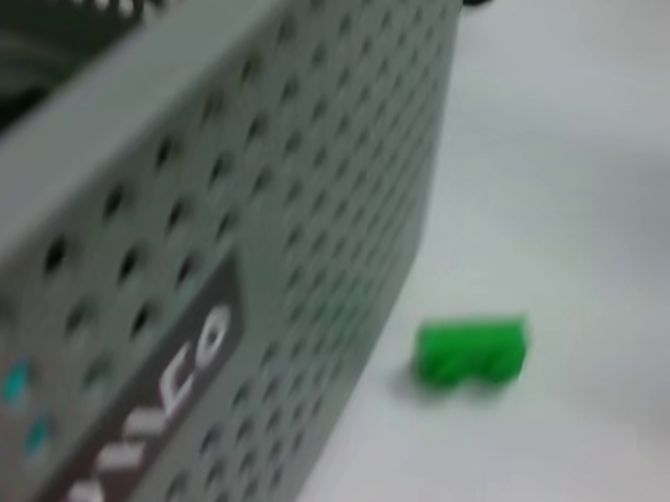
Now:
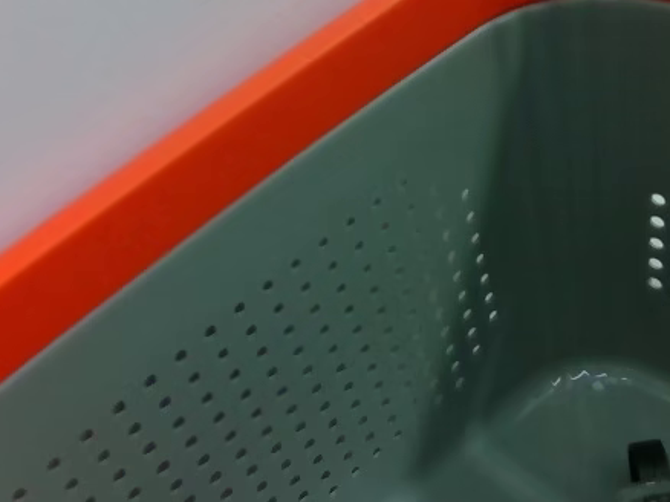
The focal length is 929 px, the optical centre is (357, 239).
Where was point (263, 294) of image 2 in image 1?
out of view
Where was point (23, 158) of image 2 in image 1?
out of view
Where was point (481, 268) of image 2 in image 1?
out of view
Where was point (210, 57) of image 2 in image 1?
out of view
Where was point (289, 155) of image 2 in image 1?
out of view
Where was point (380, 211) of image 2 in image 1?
out of view
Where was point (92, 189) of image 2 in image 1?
out of view
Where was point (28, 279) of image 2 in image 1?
out of view
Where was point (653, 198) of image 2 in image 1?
out of view
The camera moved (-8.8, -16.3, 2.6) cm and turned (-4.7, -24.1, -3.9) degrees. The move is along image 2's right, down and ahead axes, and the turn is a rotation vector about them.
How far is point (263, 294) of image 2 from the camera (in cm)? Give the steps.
In image 1: out of view, so can't triangulate
Depth ≈ 25.4 cm
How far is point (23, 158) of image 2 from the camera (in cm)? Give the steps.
In image 1: out of view, so can't triangulate
Depth ≈ 20.3 cm
